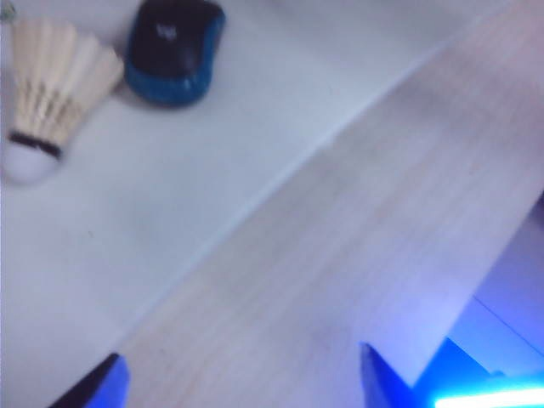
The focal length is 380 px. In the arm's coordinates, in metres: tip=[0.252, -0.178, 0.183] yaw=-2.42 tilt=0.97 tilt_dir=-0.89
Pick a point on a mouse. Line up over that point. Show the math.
Mouse: pixel (174, 37)
Spot straight below the gripper: (244, 383)
Error right in the image ≈ -0.054 m
Error up in the image ≈ 0.184 m
Image right, in the arm's axes = (cos(yaw), sin(yaw)) = (cos(-2.42), sin(-2.42)) = (-0.751, -0.661)
Image up, in the arm's axes = (-sin(yaw), cos(yaw)) = (0.661, -0.751)
Move = error right × image right + error up × image up = -0.054 × (-0.751, -0.661) + 0.184 × (0.661, -0.751) = (0.162, -0.102) m
Goal = tip + move = (0.252, -0.178) + (0.162, -0.102) = (0.414, -0.280) m
Length of the move = √(0.162² + (-0.102)²) = 0.191 m
Lined up before the move (within 0.02 m)? 0.191 ≥ 0.02, so no
